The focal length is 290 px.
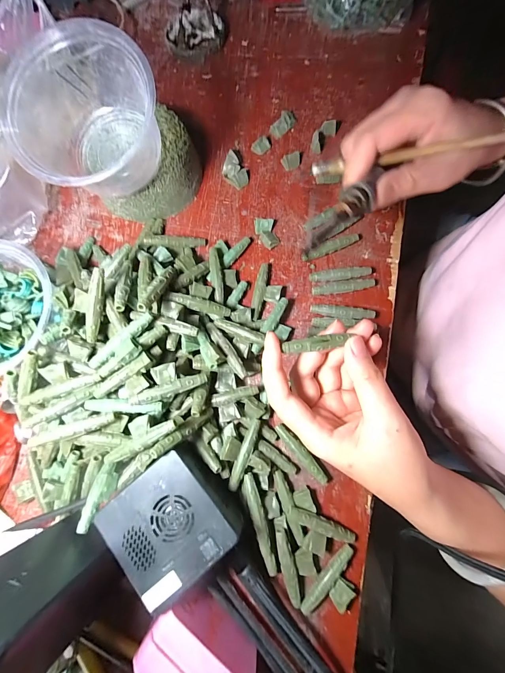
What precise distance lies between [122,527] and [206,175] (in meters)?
0.323

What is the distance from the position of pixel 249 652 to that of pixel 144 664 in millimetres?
69

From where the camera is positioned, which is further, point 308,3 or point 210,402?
point 308,3

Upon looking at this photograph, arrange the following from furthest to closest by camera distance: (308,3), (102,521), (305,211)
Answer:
(308,3) > (305,211) > (102,521)

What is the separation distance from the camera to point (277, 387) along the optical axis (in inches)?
7.88

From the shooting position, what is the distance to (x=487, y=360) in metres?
0.199

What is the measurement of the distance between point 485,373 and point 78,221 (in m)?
0.388

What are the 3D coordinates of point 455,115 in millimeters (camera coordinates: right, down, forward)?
(139, -151, 198)

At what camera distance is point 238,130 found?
1.048 ft

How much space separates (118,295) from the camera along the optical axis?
0.723 ft

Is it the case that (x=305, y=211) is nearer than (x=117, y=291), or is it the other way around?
(x=117, y=291)

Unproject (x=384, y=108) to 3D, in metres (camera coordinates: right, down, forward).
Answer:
(0.095, -0.164, 0.208)

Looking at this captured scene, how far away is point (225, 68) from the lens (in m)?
0.338

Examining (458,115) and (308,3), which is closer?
(458,115)

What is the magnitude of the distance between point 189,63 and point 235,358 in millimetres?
357

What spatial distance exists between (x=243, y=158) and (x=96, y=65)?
0.142 metres

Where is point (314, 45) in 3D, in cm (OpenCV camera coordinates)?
(7.4, -34.4, 34.2)

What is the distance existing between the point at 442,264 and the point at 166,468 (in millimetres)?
308

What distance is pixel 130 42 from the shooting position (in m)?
0.199

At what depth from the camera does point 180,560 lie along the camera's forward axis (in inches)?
7.43

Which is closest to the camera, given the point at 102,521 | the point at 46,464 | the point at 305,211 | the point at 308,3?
the point at 102,521

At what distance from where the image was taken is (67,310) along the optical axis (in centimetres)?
22.0

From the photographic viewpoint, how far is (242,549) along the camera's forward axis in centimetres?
20.9
